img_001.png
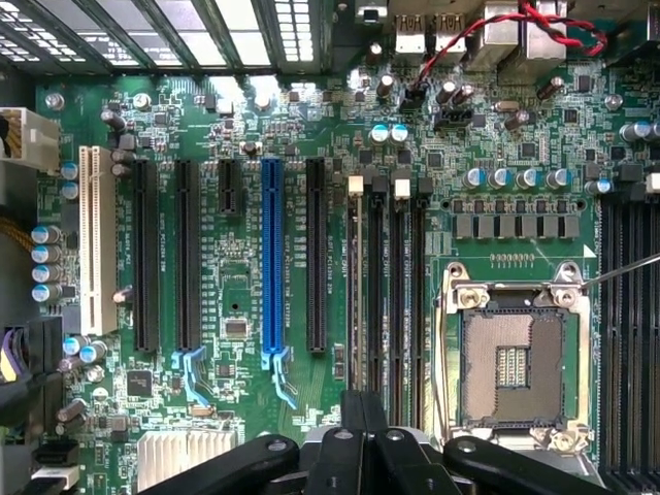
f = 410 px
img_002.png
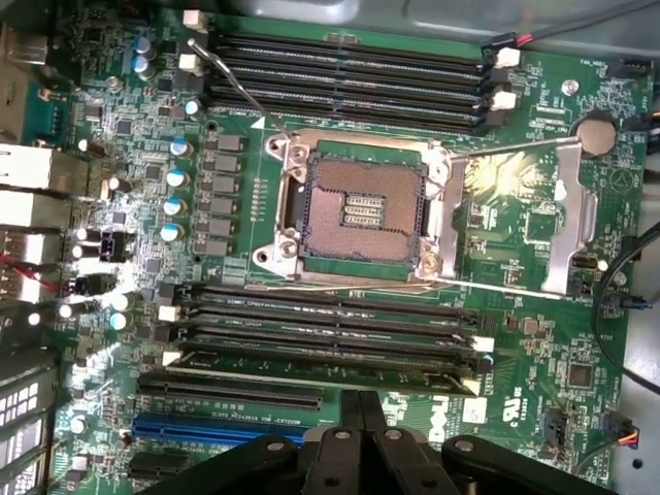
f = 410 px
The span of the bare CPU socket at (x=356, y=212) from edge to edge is 0.06 meters.
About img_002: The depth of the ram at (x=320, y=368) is 0.19 meters.
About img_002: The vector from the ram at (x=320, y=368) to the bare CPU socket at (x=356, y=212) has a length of 0.08 meters.
